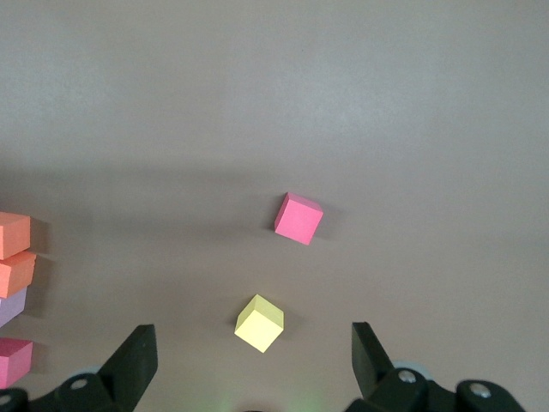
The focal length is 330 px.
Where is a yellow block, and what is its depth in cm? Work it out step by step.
Location: (260, 324)
Endpoints: (247, 341), (273, 305)
Size in the image = sqrt((273 - 247)**2 + (341 - 305)**2) = 44 px
Physical size ~ 7.7 cm
Distance from the camera = focal length * physical size / size in the image = 330 * 7.7 / 44 = 57.8 cm
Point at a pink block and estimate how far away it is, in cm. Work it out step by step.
Location: (300, 215)
Endpoints: (280, 211), (316, 226)
Size in the image = sqrt((316 - 280)**2 + (226 - 211)**2) = 39 px
Physical size ~ 6.3 cm
Distance from the camera = focal length * physical size / size in the image = 330 * 6.3 / 39 = 53.3 cm
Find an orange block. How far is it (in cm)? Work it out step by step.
Location: (18, 268)
Endpoints: (18, 254), (18, 291)
Size in the image = 291 - 254 = 37 px
Physical size ~ 6.6 cm
Distance from the camera = focal length * physical size / size in the image = 330 * 6.6 / 37 = 58.9 cm
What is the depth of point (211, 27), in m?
0.520
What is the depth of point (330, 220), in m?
0.586
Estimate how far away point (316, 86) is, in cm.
53.7
